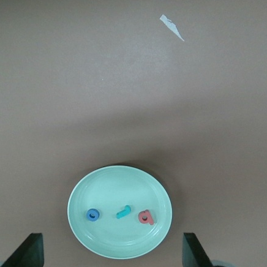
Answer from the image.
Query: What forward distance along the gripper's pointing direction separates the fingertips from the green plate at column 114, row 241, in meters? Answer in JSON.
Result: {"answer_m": 0.306}
